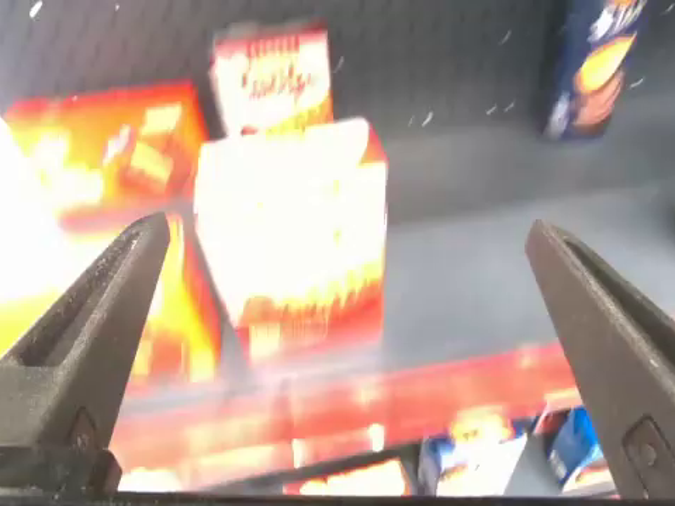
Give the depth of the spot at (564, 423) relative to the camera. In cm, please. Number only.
60.0
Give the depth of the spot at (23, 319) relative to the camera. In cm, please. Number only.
25.8
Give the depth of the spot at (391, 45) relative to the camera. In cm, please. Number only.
45.6
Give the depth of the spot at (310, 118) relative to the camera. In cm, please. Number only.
43.0
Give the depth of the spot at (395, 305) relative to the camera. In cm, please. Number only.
34.2
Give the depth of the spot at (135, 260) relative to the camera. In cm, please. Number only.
9.8
